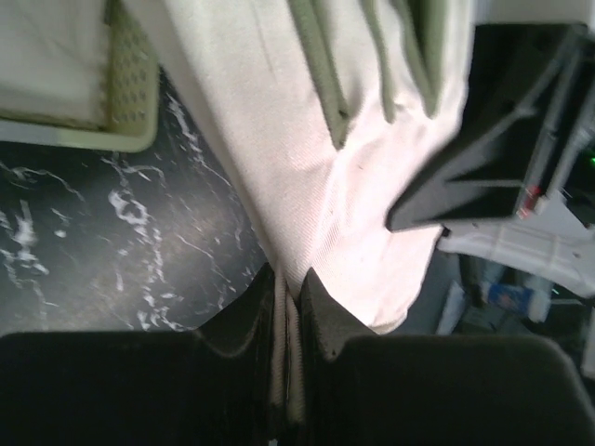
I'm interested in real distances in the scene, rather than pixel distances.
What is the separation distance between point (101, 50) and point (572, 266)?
1.817ft

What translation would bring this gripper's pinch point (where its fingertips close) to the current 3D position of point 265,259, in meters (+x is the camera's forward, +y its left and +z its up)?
(0.343, 0.033, -0.026)

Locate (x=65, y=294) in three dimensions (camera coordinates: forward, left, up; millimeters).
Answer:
(328, 204, -62)

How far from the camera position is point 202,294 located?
1.409 feet

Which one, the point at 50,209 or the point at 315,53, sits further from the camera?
the point at 50,209

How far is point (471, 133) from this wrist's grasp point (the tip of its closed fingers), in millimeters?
117

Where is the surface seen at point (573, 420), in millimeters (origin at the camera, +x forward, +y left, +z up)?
(29, -23, -16)

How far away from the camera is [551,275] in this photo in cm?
45.7

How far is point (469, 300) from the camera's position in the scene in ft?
3.491

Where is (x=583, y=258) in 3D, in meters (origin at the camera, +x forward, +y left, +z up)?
(0.440, -0.358, -0.040)

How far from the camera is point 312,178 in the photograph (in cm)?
12.6

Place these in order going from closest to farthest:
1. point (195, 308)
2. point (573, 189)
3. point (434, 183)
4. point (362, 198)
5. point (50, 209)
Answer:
point (362, 198) → point (434, 183) → point (573, 189) → point (50, 209) → point (195, 308)

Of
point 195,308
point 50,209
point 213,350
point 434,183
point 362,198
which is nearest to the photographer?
point 213,350

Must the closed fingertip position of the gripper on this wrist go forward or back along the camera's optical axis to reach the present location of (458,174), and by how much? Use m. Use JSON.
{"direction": "forward", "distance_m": 0.040}

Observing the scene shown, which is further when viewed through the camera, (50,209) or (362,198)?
(50,209)

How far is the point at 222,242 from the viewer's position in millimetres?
440

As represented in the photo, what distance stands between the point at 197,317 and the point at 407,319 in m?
0.533

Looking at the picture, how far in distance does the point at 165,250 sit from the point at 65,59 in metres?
0.195

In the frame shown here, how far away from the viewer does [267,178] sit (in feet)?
0.403

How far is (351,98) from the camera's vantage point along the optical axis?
4.89 inches

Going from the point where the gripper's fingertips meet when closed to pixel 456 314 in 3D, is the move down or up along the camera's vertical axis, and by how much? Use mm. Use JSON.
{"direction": "down", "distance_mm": 226}

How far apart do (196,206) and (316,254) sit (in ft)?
0.967

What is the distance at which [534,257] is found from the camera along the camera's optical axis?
460mm

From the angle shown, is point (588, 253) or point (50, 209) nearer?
point (50, 209)

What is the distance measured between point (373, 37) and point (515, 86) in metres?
0.099

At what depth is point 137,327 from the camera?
37.9 centimetres

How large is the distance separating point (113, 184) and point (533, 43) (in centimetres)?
33.4
